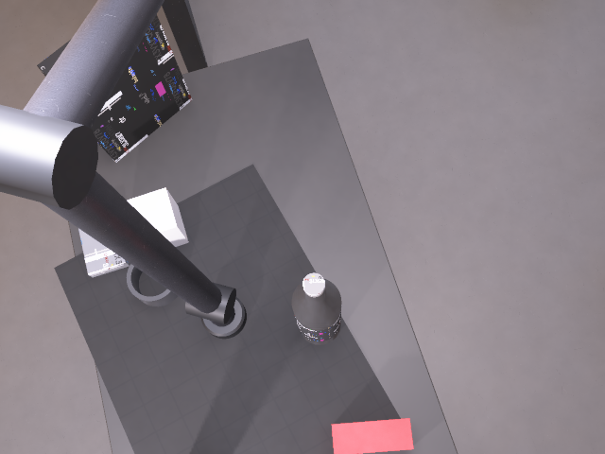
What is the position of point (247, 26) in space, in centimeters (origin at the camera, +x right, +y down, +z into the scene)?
(-20.3, -73.8, 235.7)

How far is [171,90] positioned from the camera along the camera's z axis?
1237mm

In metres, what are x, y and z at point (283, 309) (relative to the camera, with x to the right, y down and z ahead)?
(-0.035, 0.150, 1.163)

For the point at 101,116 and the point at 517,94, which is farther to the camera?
the point at 517,94

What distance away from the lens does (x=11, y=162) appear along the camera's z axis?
1.369 feet

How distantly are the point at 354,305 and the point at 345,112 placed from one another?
3.914 ft

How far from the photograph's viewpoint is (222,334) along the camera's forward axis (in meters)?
1.119

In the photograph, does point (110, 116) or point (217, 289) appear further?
point (110, 116)

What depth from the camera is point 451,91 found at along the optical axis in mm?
2227

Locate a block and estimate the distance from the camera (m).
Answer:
[372,436], 1.023 m

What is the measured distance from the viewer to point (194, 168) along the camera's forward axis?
1265 mm

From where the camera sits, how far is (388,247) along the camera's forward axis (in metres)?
2.058

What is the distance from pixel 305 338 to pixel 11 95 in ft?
5.671

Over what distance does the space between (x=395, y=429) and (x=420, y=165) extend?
1.263 metres

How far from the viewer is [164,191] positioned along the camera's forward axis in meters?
1.146

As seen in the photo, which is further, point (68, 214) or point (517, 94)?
point (517, 94)

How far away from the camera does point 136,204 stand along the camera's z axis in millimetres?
1141

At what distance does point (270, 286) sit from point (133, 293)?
0.244 m
